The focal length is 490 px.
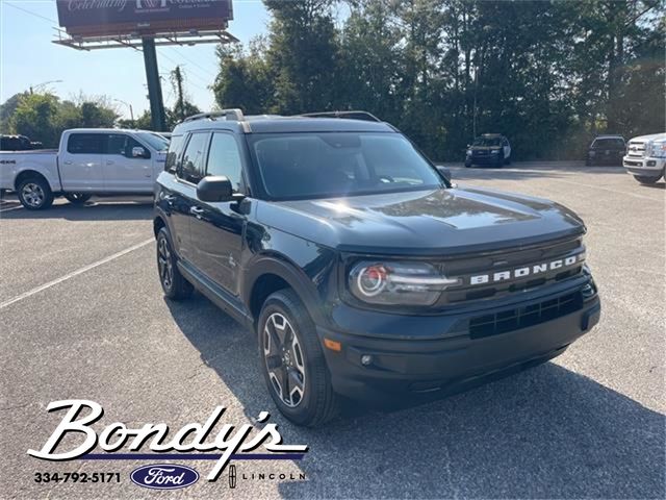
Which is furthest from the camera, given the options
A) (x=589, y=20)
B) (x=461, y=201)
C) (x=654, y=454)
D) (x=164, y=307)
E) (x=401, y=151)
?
(x=589, y=20)

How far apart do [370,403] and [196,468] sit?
1072 mm

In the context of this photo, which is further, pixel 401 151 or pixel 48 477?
pixel 401 151

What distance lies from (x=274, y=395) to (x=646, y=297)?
411 centimetres

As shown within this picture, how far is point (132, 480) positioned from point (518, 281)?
235 centimetres

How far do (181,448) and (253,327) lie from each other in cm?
89

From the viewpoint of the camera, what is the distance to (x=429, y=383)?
2.46m

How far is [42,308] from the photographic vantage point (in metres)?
5.43

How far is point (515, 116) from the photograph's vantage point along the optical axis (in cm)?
3067

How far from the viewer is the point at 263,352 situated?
326cm

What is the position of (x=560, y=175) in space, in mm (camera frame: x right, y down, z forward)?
(8931, -2922, 19391)

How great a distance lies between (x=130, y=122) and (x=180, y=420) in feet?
136

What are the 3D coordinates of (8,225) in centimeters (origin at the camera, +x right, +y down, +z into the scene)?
(-724, -55, 1102)

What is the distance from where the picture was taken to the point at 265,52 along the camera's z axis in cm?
3428

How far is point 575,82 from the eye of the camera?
30.5 meters

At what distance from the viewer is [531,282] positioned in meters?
2.73

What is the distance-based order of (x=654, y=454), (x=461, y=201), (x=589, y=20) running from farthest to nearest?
1. (x=589, y=20)
2. (x=461, y=201)
3. (x=654, y=454)

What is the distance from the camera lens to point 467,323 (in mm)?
2461

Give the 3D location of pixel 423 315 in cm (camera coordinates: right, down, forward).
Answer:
(45, 32, 247)

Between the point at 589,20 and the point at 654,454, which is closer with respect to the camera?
the point at 654,454

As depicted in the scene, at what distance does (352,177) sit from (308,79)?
30315mm

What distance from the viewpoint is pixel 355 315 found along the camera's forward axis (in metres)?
2.49

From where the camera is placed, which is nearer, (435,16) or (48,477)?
(48,477)
